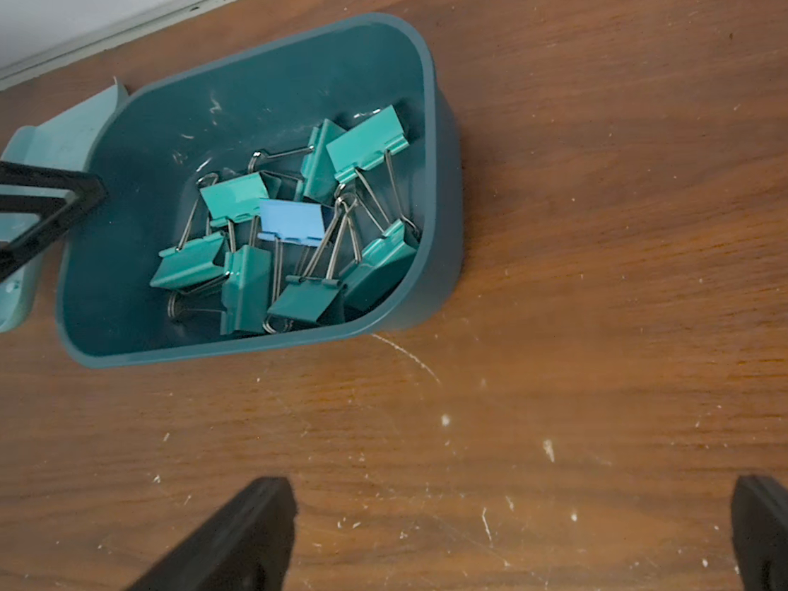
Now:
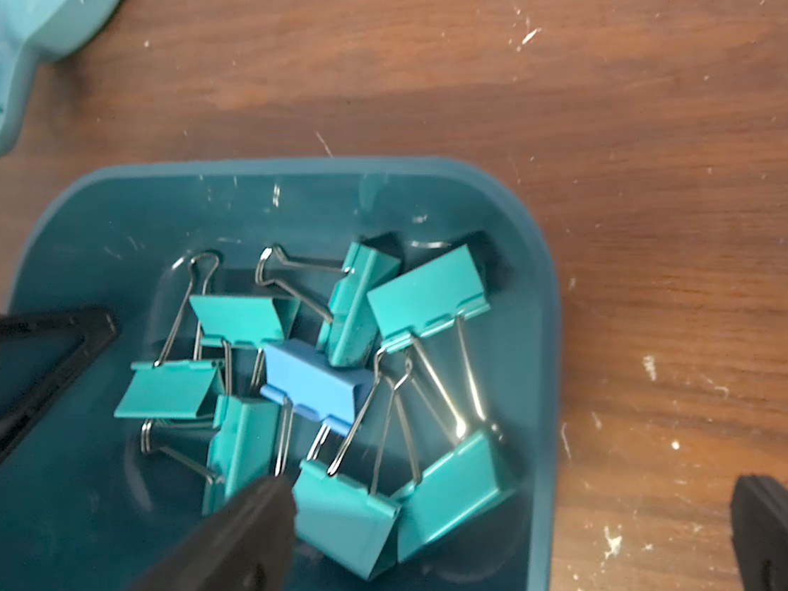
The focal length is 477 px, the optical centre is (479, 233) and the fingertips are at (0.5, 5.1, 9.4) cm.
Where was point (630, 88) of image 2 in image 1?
[517, 213]
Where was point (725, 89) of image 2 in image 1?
[588, 207]
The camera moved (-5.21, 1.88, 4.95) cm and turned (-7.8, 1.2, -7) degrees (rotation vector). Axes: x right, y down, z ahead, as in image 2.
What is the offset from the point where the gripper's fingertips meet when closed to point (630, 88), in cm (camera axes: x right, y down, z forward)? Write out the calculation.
Match in image 1: (517, 213)
Lens distortion: small
With the camera's turn undone = (517, 213) rotated by (7.8, -1.2, 7) degrees = (514, 152)
Shift in x = 514 - 630 = -116 px
Pixels from centre = 514 - 479 = 35 px
Depth = (focal length * move right - pixels from centre * move ahead) / shift = (477 * (-5.21) - 35 * 4.95) / (-116) = (-2485.17 - 173.25) / (-116) = -2658.42 / (-116) = 22.9 cm
Right of the camera: about 7.3 cm
Down from the camera: about -6.5 cm
From the fingertips = (right, down, depth) - fingertips = (7.3, -6.5, 22.9) - (0.5, 5.1, 9.4) = (6.8, -11.6, 13.5) cm
Between the fingers? no
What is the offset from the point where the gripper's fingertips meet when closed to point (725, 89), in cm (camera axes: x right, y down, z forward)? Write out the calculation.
Match in image 1: (588, 207)
Lens distortion: small
With the camera's turn undone = (588, 207) rotated by (7.8, -1.2, 7) degrees = (585, 155)
Shift in x = 585 - 725 = -140 px
Pixels from centre = 585 - 479 = 106 px
Depth = (focal length * move right - pixels from centre * move ahead) / shift = (477 * (-5.21) - 106 * 4.95) / (-140) = (-2485.17 - 524.7) / (-140) = -3009.87 / (-140) = 21.5 cm
Right of the camera: about 11.0 cm
Down from the camera: about -6.1 cm
From the fingertips = (right, down, depth) - fingertips = (11.0, -6.1, 21.5) - (0.5, 5.1, 9.4) = (10.5, -11.2, 12.1) cm
Between the fingers? no
